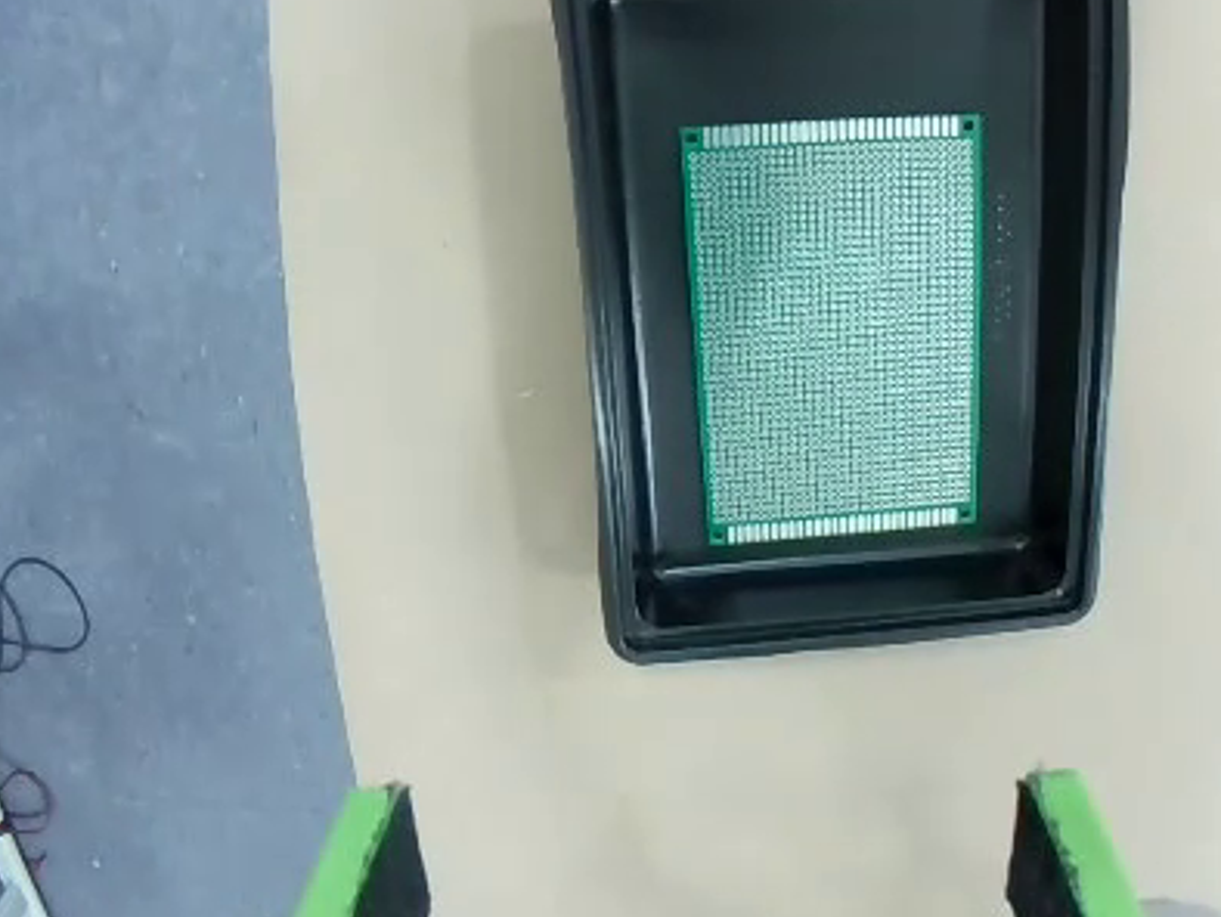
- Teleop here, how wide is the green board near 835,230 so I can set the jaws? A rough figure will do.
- 0.08 m
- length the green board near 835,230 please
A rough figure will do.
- 0.12 m
